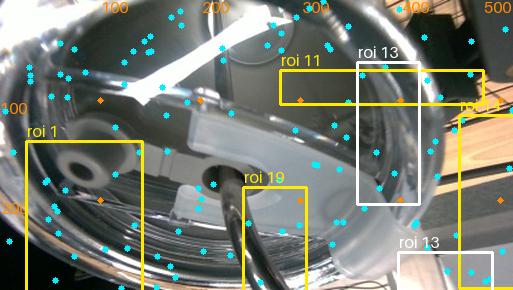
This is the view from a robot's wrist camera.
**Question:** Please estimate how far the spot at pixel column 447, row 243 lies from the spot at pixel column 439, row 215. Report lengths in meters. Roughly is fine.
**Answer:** 0.2 m

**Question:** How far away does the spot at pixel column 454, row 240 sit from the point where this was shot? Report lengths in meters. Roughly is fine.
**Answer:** 1.3 m

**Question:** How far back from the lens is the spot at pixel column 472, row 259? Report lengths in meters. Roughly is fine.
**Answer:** 1.2 m

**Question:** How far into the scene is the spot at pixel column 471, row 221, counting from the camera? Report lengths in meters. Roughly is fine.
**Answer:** 1.2 m

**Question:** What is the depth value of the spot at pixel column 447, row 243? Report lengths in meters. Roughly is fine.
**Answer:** 1.3 m

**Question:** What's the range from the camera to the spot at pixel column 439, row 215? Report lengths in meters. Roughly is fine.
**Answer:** 1.2 m

